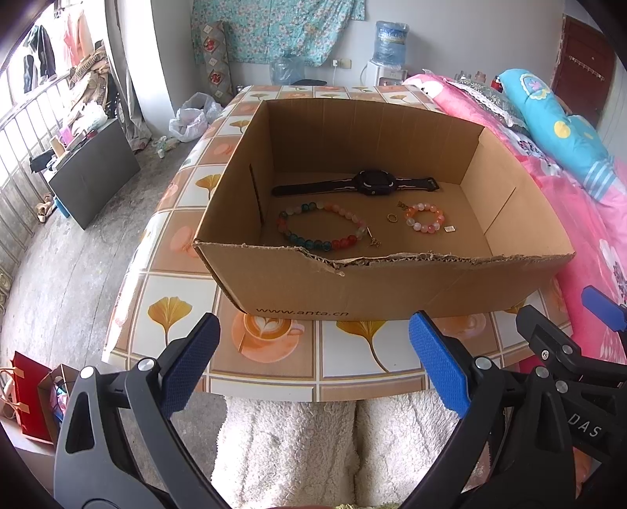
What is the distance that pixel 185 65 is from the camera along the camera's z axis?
1.232m

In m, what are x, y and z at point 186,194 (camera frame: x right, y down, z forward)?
(-0.186, -0.079, 0.306)

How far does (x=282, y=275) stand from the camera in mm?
138

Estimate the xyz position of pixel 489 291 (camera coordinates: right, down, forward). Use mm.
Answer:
(142, 34, 156)

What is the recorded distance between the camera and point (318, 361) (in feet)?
0.619

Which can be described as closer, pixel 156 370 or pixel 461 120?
pixel 156 370

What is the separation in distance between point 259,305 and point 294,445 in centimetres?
13.9

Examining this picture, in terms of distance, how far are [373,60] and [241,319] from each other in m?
2.092

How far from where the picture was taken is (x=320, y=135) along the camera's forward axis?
0.286 metres

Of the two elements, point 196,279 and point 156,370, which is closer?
point 156,370

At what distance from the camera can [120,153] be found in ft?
3.287

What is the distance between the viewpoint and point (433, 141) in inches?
10.91

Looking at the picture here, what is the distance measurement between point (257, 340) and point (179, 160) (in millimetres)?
1431

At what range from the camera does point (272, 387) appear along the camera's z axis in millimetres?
175

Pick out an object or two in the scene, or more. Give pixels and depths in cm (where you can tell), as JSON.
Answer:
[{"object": "black watch", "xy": [370, 183], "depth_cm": 29.7}, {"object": "small metal charm", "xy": [450, 229], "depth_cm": 27.3}, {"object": "small pink-orange bead bracelet", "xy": [419, 225]}, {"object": "large multicoloured bead bracelet", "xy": [290, 231]}, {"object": "open cardboard box", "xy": [392, 282], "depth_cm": 14.0}, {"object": "table", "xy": [274, 352], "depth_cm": 19.2}]

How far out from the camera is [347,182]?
309 millimetres

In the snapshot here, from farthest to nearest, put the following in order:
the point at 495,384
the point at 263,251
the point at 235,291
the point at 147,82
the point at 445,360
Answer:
the point at 147,82 → the point at 235,291 → the point at 263,251 → the point at 445,360 → the point at 495,384

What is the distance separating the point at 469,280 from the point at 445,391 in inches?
3.90
